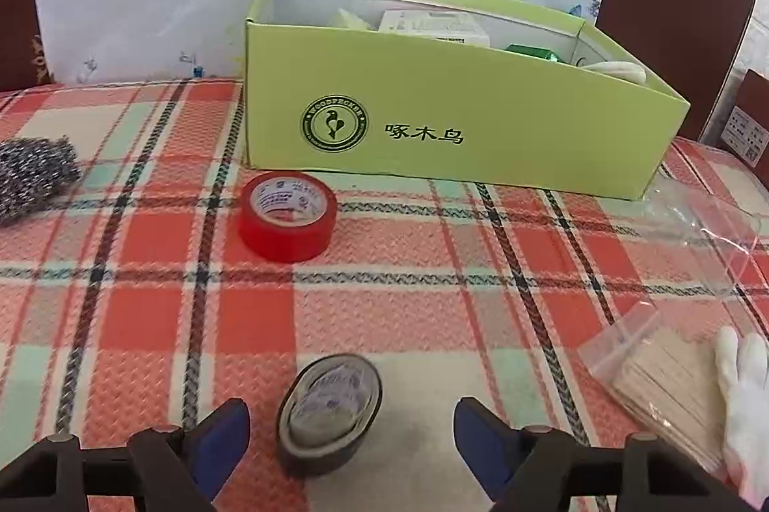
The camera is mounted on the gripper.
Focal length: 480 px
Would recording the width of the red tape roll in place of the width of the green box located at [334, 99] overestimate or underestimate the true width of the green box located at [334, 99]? underestimate
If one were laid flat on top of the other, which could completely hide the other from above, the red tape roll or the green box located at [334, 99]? the green box
